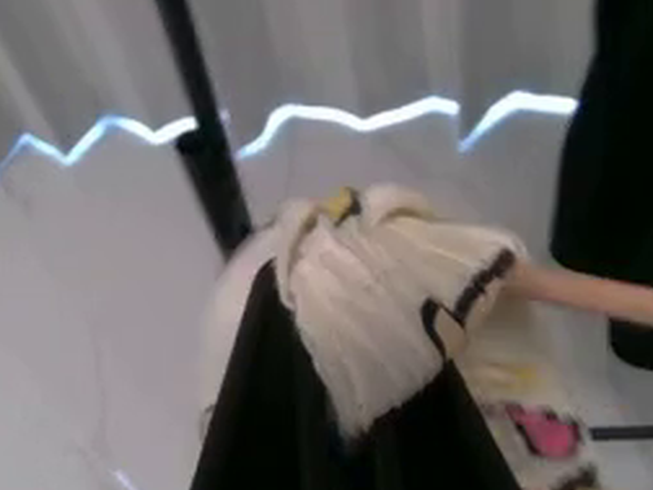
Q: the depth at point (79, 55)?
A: About 1.53 m.
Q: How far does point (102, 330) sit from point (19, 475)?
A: About 0.28 m.
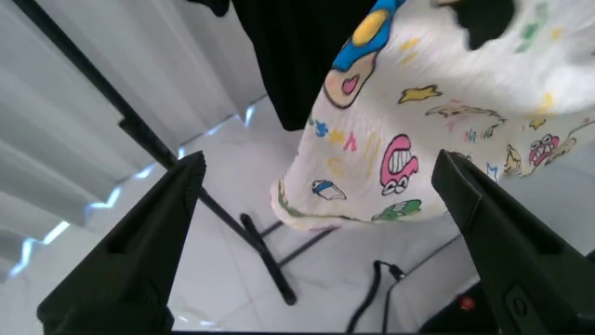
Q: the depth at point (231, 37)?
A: About 1.30 m.
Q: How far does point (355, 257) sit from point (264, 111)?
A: About 0.89 m.
